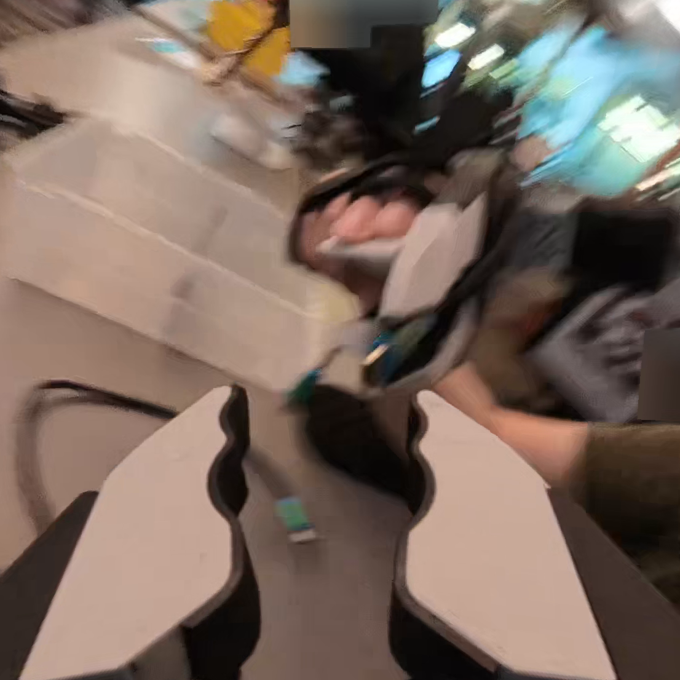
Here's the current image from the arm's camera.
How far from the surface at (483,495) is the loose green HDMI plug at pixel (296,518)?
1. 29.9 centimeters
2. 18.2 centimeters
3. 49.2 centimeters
1
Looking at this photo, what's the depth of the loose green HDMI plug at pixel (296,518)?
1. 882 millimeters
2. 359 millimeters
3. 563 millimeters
2
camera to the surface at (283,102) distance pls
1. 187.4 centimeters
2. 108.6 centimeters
1
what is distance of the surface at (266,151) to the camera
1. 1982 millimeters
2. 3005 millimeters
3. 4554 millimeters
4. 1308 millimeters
4
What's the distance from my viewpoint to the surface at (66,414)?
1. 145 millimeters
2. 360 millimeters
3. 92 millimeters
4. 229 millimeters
2
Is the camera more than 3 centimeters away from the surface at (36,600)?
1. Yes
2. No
1
